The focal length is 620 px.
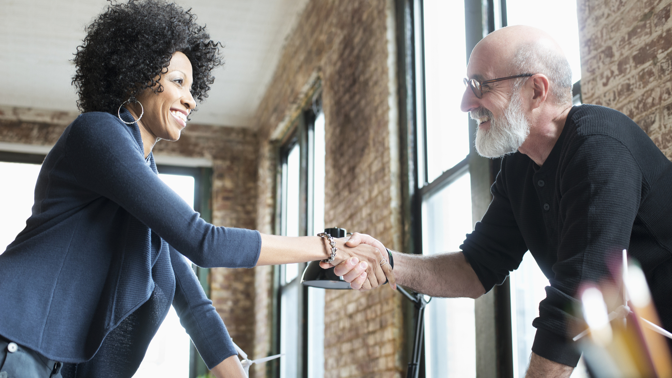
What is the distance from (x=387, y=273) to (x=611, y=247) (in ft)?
3.16

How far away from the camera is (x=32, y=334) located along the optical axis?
137 cm

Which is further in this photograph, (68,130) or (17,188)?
(17,188)

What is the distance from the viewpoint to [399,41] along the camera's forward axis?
406cm

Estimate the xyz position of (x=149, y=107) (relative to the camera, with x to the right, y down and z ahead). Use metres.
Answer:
(-0.55, -0.24, 1.85)

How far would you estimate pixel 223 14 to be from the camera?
20.3ft

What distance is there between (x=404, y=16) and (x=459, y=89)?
0.92 metres

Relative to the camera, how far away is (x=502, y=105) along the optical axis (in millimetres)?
1889

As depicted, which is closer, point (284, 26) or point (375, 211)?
point (375, 211)

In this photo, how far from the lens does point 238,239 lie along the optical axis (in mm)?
1676

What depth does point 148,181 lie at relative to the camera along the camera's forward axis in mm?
1564

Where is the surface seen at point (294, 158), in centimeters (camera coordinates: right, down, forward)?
(-48, -36, 715)

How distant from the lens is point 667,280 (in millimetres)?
1441

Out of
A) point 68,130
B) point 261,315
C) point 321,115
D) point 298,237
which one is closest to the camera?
point 68,130

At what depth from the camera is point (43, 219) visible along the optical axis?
1500 mm

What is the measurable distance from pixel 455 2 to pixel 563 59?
1.74 meters

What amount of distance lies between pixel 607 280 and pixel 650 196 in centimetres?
27

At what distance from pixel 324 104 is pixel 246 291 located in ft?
11.4

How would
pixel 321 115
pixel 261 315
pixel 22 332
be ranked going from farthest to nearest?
pixel 261 315 → pixel 321 115 → pixel 22 332

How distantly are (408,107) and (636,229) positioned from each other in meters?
2.47

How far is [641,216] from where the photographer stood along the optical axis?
4.87 ft

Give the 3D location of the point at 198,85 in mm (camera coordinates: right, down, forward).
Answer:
(-499, -375, 2256)

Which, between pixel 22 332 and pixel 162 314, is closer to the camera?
pixel 22 332
